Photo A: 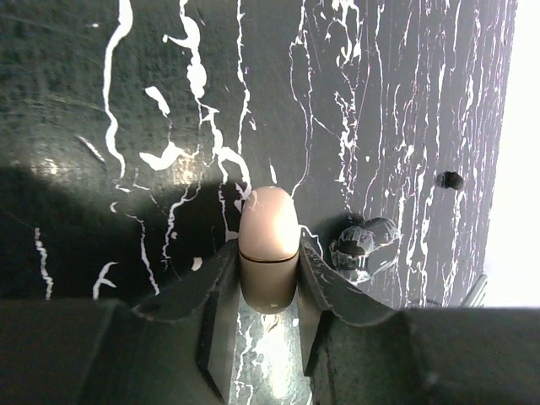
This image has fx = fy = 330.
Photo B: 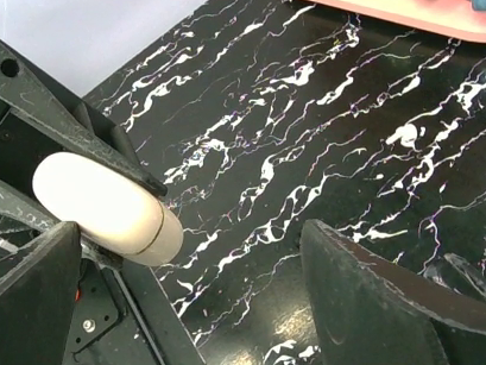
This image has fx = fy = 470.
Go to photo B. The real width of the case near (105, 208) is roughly 2 centimetres.
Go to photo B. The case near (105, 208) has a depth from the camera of 15 centimetres.
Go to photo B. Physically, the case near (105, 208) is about 6 centimetres in length.
